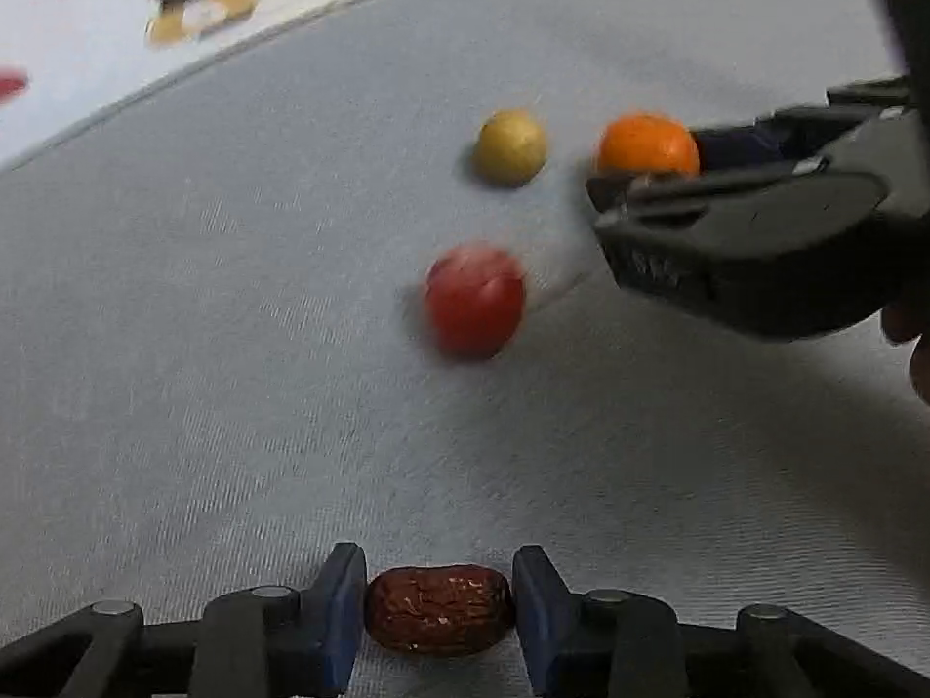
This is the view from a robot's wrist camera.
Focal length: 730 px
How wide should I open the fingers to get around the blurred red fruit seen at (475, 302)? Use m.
Around 0.029 m across.
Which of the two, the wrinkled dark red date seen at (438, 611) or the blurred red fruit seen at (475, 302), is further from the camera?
My answer is the blurred red fruit.
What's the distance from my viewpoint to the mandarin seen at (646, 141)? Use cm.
Depth: 22.6 cm.
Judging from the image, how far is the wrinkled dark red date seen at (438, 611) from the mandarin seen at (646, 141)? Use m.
Looks like 0.168 m.
